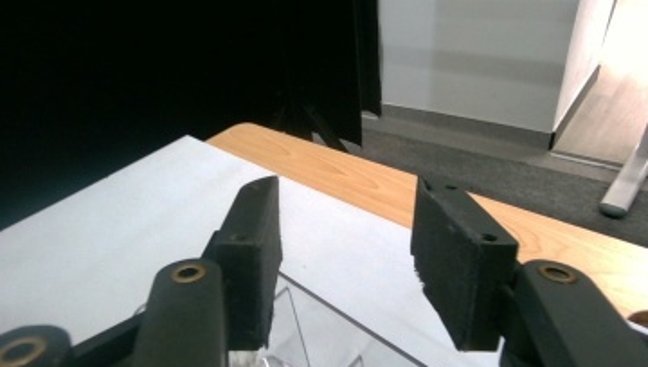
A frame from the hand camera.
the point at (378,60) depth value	1.799 m.
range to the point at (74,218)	0.417 m.
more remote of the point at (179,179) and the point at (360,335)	The point at (179,179).
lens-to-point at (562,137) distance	1.569 m.
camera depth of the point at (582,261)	0.310 m.
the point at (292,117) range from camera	1.397 m.
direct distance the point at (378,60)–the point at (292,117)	0.633 m.
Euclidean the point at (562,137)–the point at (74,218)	1.690 m.
